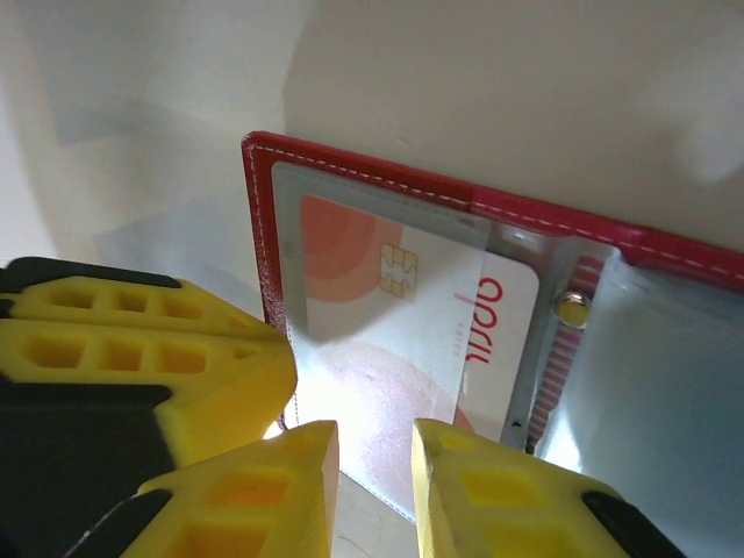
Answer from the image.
How far is the card at (395,337) from the end of the gripper fingers, in centimetres? No need to be exact. Format: JSON
Answer: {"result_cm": 2}
